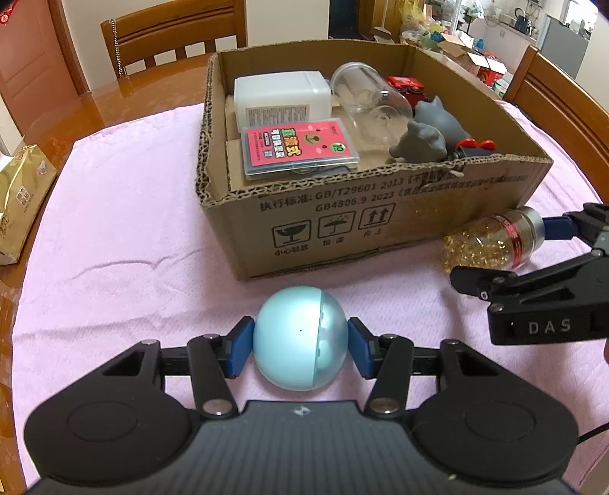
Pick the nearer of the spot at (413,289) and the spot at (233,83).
The spot at (413,289) is closest.
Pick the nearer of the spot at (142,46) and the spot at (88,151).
The spot at (88,151) is closest.
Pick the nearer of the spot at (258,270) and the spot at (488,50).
The spot at (258,270) is closest.
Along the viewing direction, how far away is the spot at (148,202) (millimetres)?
About 218 mm from the camera.
